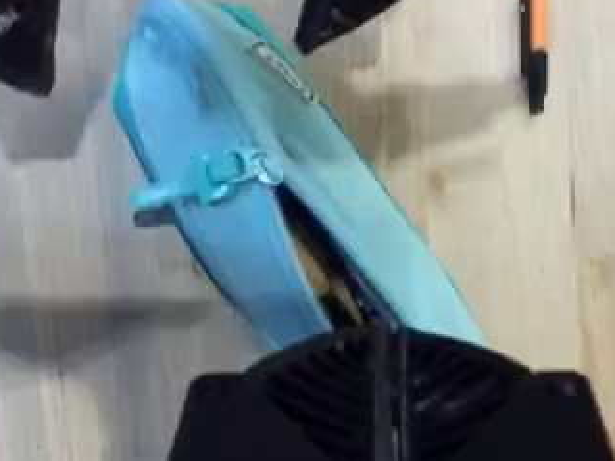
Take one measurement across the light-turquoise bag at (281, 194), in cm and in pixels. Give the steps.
Real span: about 7.9 cm
Edge pixels: (196, 256), (351, 144)
Span in the image = sqrt((351 - 196)^2 + (256 - 144)^2) = 191 px
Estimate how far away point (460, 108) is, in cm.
37.3
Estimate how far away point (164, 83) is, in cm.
27.0
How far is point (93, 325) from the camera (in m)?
0.318
